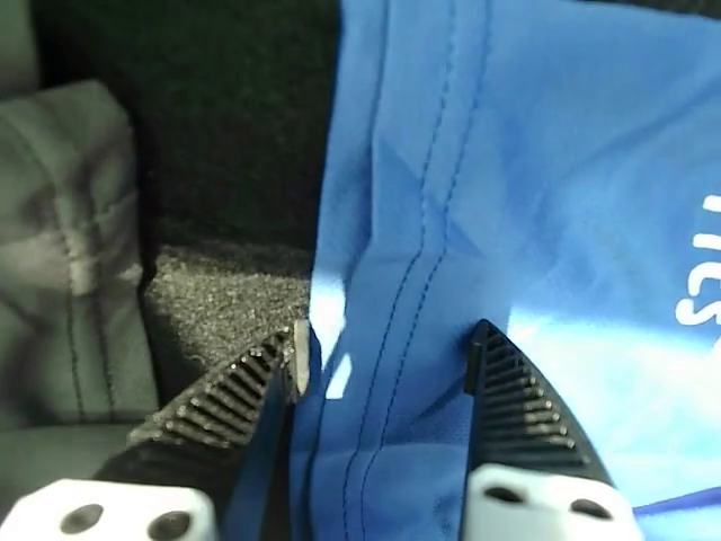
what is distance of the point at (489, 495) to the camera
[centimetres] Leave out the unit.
7.6
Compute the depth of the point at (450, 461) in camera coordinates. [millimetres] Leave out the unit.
150
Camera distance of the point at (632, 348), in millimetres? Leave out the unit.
137
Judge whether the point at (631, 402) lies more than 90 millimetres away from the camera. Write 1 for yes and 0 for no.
1
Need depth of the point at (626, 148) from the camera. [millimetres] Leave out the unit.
119
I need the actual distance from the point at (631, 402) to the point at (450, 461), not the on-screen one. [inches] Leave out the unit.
2.1
